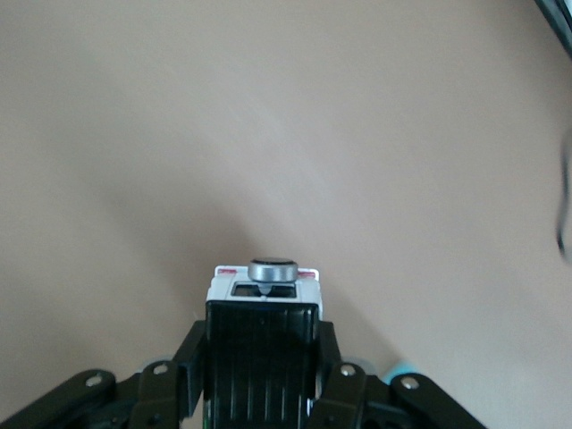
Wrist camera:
- Is the jeep at <264, 284> at a shallower depth than the surface at <348, 196>? Reply YES or NO.
- YES
- depth from camera for the surface at <270, 407>
A rough figure will do.
- 13 cm
- Length of the straight line joining the surface at <152, 211> and the jeep at <264, 284>? A rough figure will do.
- 22 cm
- Next, the distance between the surface at <270, 407> and the surface at <348, 196>. A rough figure will do.
- 24 cm
- What's the depth of the surface at <216, 125> in this frame? A rough figure will do.
- 32 cm
- At what distance from the camera does the surface at <454, 374> appear? A rough figure will do.
- 37 cm
